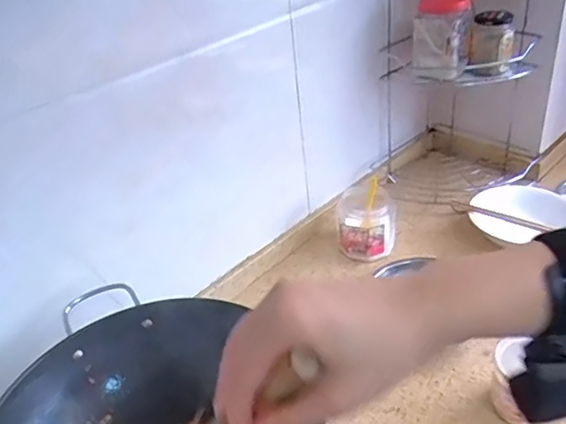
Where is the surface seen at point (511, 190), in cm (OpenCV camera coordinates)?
(44.3, -4.3, 105.6)

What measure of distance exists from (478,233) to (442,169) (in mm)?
277

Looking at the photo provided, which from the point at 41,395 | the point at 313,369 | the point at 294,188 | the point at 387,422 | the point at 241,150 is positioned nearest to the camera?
the point at 313,369

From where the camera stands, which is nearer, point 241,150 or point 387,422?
point 387,422

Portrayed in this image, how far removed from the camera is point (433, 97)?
1253 mm

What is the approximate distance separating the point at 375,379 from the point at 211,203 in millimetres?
690

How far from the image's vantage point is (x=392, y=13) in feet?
3.41

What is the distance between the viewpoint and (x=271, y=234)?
104.7 cm

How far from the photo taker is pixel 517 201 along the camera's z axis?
105.9 cm

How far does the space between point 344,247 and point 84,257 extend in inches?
18.93

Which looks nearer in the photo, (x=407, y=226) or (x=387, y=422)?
(x=387, y=422)

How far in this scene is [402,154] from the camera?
4.214 ft

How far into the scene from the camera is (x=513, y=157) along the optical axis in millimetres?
1218

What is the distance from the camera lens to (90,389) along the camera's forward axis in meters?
0.66

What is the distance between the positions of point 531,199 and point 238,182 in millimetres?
561

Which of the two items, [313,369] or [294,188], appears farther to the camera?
[294,188]

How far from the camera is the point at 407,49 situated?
1.05 m

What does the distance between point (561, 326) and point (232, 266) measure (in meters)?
0.74

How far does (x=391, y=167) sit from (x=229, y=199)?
0.46m

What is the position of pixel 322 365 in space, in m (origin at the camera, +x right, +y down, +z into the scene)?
(0.020, 0.077, 0.275)

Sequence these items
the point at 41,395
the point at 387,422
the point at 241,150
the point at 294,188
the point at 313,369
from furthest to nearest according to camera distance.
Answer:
the point at 294,188 > the point at 241,150 > the point at 387,422 > the point at 41,395 > the point at 313,369

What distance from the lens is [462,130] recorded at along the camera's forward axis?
4.228ft

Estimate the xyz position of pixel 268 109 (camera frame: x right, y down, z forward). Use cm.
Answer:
(-2.5, -17.9, 95.0)
